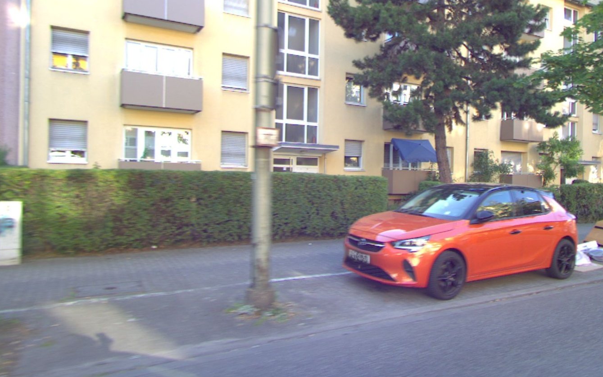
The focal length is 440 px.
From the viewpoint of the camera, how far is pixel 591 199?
15.2m

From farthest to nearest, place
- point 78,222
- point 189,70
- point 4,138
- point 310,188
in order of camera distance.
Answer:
point 189,70
point 4,138
point 310,188
point 78,222

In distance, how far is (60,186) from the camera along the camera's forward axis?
25.0ft

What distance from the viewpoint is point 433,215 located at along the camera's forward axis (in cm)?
603

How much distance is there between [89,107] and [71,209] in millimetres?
7749

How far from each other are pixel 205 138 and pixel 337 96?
594cm

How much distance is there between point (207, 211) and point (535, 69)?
28.5 feet

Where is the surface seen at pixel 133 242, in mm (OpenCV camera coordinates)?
(-3077, 947, 8391)

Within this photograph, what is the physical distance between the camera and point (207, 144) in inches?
639

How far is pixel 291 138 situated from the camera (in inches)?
720

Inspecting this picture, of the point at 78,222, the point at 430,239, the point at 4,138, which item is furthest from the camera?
the point at 4,138

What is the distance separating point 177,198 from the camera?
8.38 m

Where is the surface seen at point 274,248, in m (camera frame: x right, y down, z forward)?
(-0.52, 1.10, 8.62)

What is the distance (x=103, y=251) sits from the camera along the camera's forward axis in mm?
8177

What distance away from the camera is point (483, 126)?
22868 mm

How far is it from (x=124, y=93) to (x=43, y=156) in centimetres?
303

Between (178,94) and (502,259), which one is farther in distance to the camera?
(178,94)

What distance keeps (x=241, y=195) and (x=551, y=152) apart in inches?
919

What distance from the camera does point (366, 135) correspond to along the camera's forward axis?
63.7ft

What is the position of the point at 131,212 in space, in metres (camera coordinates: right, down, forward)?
(-3.08, 0.41, 8.25)

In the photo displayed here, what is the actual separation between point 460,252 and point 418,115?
841 centimetres

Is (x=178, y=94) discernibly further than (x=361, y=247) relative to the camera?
Yes

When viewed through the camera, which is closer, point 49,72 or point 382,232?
point 382,232
